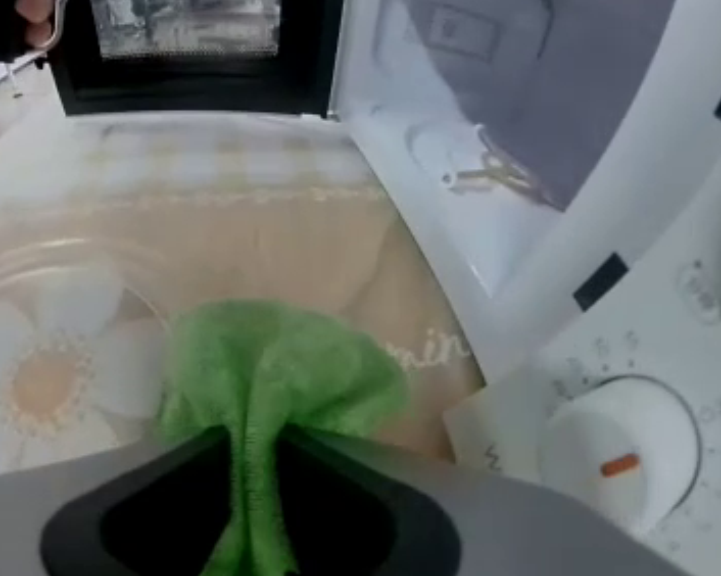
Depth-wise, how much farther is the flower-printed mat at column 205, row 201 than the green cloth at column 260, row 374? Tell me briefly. Looks like 121 mm.
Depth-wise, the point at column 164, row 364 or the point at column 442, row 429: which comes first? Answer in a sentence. The closer one is the point at column 164, row 364.
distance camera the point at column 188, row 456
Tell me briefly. Close to 72 mm.
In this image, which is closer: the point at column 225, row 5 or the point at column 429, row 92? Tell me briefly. Going with the point at column 225, row 5.
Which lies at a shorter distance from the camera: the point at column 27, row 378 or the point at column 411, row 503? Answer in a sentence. The point at column 411, row 503 is in front.
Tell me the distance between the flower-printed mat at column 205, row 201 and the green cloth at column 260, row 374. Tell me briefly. Close to 183 mm.
